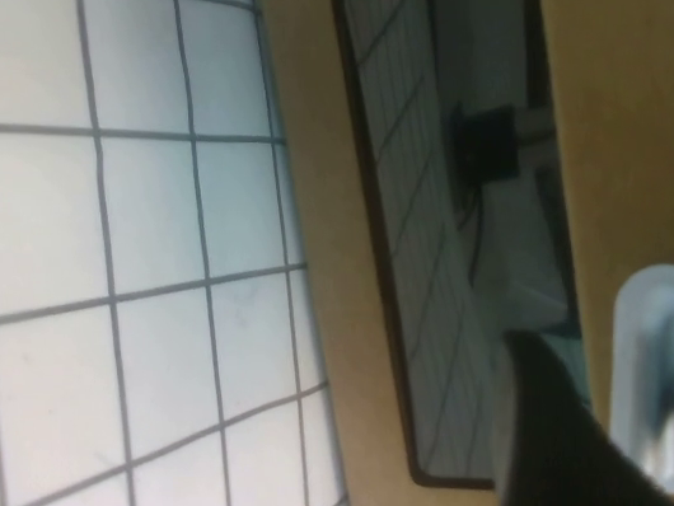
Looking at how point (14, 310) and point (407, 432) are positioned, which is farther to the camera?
point (407, 432)

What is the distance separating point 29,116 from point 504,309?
0.158m

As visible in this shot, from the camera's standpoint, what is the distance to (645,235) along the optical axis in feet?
0.432

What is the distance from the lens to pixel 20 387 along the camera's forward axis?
0.638 ft

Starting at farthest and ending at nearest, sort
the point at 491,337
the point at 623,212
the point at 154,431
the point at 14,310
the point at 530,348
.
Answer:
the point at 491,337 → the point at 154,431 → the point at 14,310 → the point at 623,212 → the point at 530,348

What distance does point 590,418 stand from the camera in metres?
0.088

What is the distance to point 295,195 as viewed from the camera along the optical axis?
29.2 centimetres

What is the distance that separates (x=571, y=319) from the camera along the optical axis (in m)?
0.248

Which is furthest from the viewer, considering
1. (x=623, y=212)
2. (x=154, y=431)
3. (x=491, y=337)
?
(x=491, y=337)

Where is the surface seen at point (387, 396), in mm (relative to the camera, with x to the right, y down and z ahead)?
(18, 52, 282)

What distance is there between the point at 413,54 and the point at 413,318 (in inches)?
3.59

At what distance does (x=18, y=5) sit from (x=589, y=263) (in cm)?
15.9

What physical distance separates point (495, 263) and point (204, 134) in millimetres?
106

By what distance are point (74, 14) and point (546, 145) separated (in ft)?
0.476

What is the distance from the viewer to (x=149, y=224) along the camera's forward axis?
0.233m

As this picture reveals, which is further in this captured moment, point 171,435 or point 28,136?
point 171,435

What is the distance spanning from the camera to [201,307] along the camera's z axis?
250 mm

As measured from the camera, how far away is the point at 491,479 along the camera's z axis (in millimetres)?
273

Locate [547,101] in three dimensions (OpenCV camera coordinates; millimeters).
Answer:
(65, -47, 237)

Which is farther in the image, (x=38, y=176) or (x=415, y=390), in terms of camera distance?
(x=415, y=390)

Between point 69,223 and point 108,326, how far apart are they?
3.1cm

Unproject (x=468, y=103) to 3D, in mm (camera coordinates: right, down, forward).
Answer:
(42, -48, 248)

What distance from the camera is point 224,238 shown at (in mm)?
261
